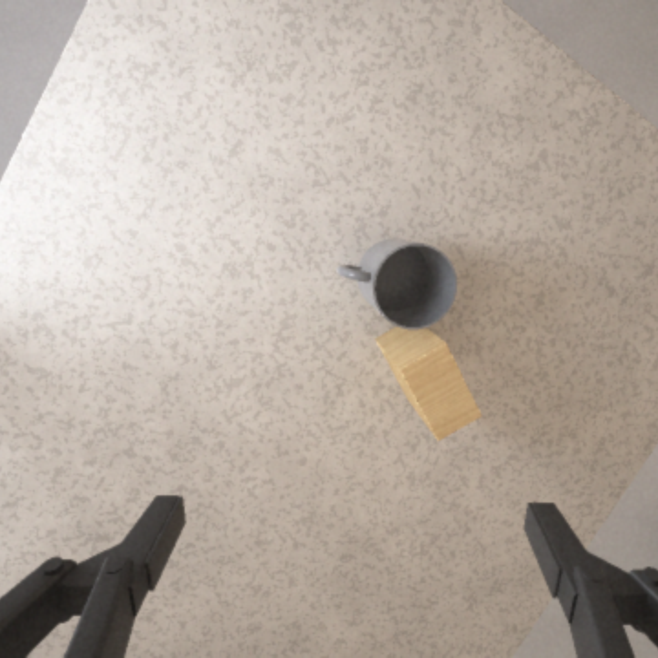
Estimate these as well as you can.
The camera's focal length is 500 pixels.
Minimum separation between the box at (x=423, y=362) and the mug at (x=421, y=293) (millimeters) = 13
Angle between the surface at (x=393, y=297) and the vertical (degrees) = 90
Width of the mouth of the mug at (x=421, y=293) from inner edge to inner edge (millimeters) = 79
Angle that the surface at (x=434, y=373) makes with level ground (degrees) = 0
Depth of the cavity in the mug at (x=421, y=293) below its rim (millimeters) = 86
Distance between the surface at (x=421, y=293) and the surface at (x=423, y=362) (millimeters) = 126
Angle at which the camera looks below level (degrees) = 76
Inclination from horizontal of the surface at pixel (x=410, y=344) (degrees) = 90
